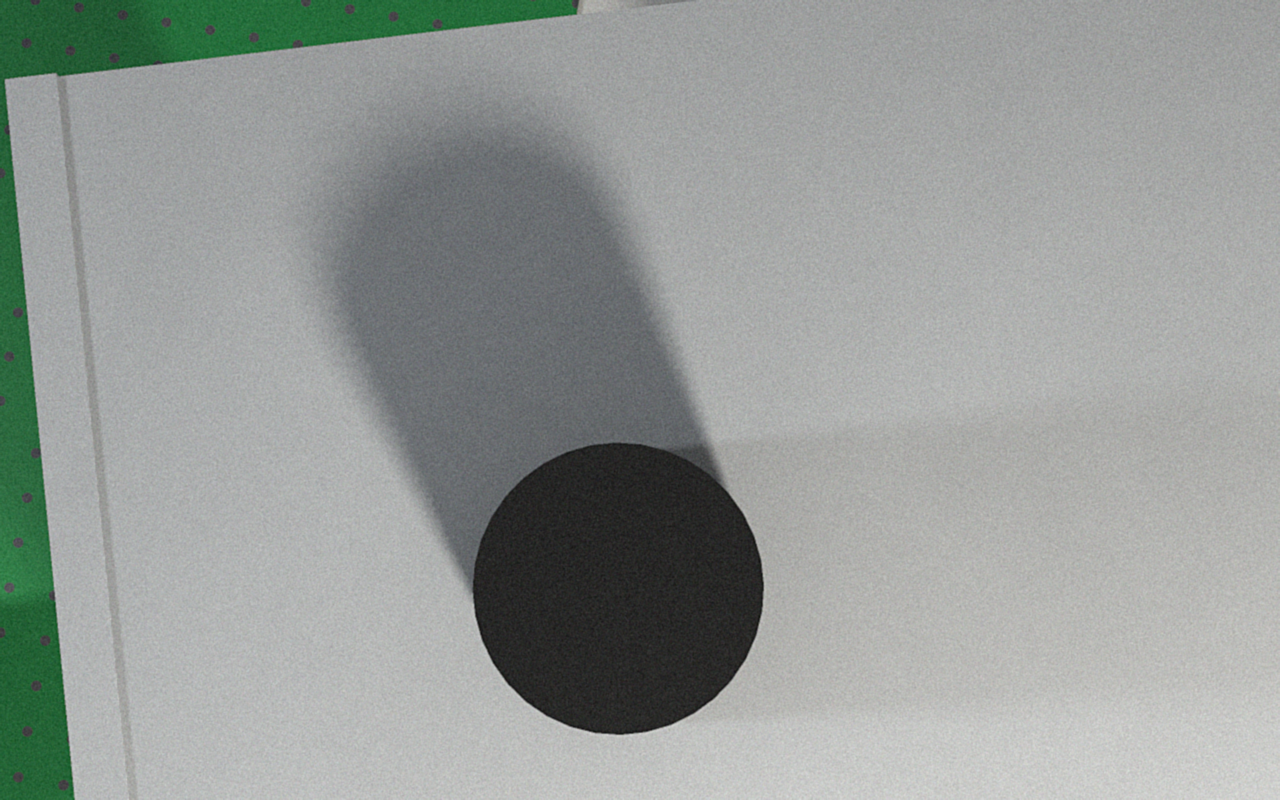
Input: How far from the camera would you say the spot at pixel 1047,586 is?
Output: Around 0.385 metres.
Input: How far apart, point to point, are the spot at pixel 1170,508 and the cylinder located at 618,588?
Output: Just about 0.100 metres.
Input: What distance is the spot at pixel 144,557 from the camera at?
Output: Approximately 0.386 metres.
